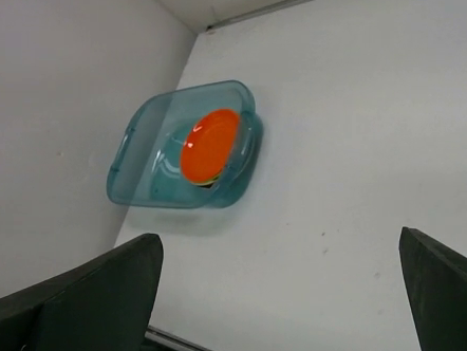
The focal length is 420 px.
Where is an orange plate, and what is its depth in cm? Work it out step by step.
Position in the image: (204, 155)
Opposite edges: (195, 183), (220, 108)
Span in the image = √((220 − 195)² + (183 − 108)²) = 79 px
Real span ≈ 14.8 cm
Distance from the camera = focal length × real span / span in the image = 420 × 14.8 / 79 = 78.7 cm
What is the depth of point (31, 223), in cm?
81.5
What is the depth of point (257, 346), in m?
0.602
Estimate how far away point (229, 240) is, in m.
0.717
